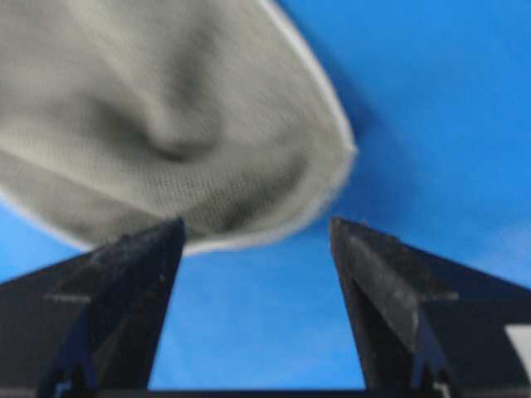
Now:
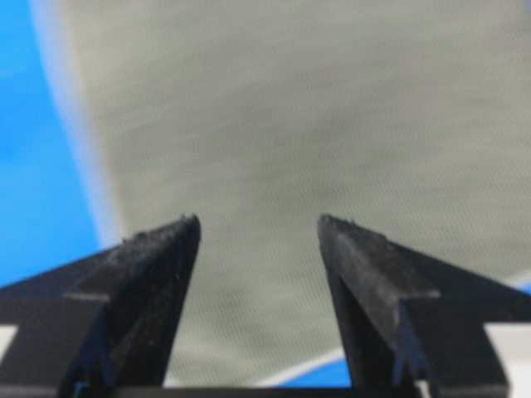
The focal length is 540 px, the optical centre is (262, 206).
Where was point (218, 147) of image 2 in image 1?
[145, 174]
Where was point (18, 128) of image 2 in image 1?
out of view
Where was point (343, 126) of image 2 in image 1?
[289, 135]
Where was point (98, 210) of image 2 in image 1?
[22, 257]
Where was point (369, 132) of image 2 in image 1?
[322, 139]
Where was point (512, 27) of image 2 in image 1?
out of view
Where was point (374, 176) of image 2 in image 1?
[333, 193]
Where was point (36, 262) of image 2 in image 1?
out of view
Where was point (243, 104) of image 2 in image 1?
[168, 120]
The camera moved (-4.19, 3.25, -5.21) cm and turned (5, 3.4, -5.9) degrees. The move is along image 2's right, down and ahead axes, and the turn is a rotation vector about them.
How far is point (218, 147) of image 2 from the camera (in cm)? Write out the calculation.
Same point in image 1: (145, 174)
Lens distortion: small
Corrected for the turn = (145, 174) rotated by (-5, -3.4, 5.9) degrees = (113, 207)
Parallax in x = 113 - 218 = -105 px
Pixels from centre = 113 - 262 = -149 px
Depth = (focal length × move right - pixels from centre × move ahead) / parallax = (540 × (-4.19) - (-149) × (-5.21)) / (-105) = (-2262.6 - 776.29) / (-105) = -3038.89 / (-105) = 28.9 cm
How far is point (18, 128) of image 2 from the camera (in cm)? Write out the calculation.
Same point in image 1: out of view, so can't triangulate
Depth by eye ≈ 31.3 cm
